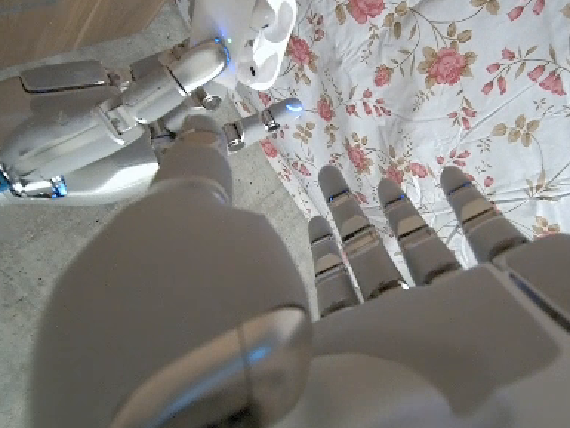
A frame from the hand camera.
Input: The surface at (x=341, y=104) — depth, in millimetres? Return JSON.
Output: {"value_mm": 696}
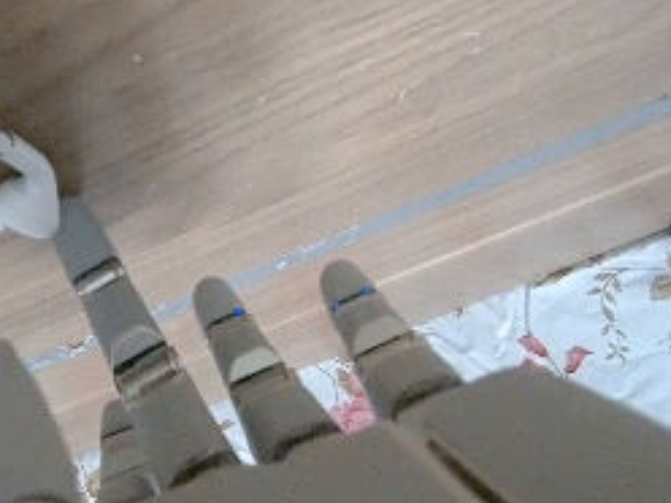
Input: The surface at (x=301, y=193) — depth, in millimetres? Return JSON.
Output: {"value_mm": 233}
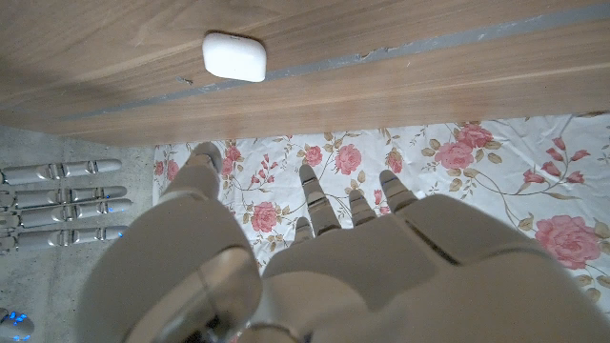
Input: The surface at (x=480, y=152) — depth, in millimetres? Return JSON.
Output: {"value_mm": 400}
